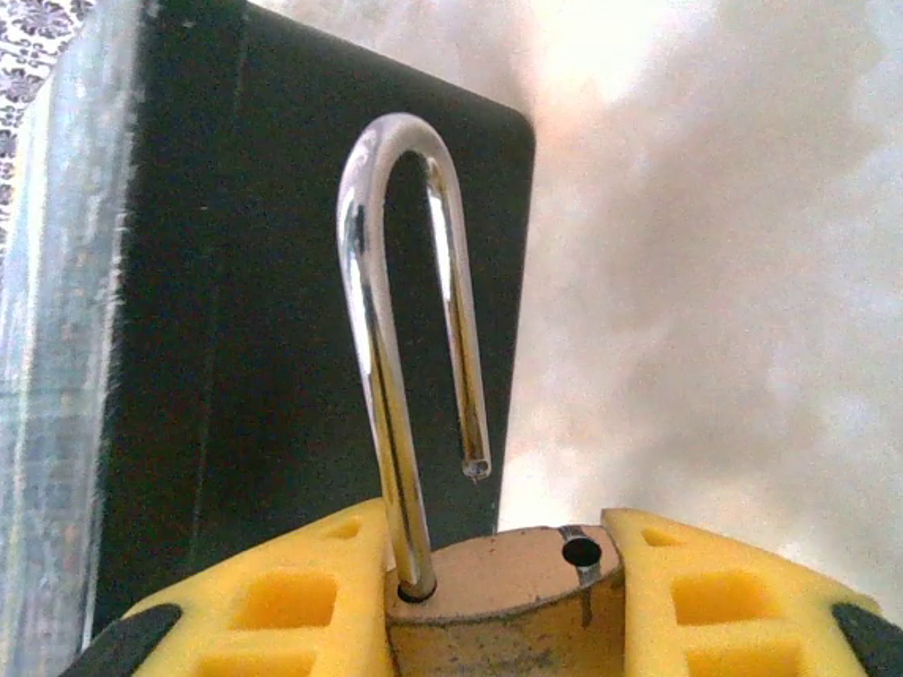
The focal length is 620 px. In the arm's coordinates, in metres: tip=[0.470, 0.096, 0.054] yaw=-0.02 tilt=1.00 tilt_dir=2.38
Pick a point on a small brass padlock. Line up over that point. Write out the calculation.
Small brass padlock: at (487, 614)
Going straight down, the gripper lands at: (490, 539)
Offset right in the picture ≈ 0.016 m
Offset up in the picture ≈ -0.004 m
Picture right, in the arm's axes = (cos(yaw), sin(yaw)) = (cos(-0.02), sin(-0.02)) = (1.000, -0.020)
Picture up, in the arm's axes = (-sin(yaw), cos(yaw)) = (0.020, 1.000)
Move = offset right × picture right + offset up × picture up = 0.016 × (1.000, -0.020) + (-0.004) × (0.020, 1.000) = (0.016, -0.004) m
Goal = tip + move = (0.470, 0.096) + (0.016, -0.004) = (0.486, 0.092) m
Length of the move = √(0.016² + (-0.004)²) = 0.016 m
Lined up already (within 0.02 m)? 0.016 < 0.02, so yes
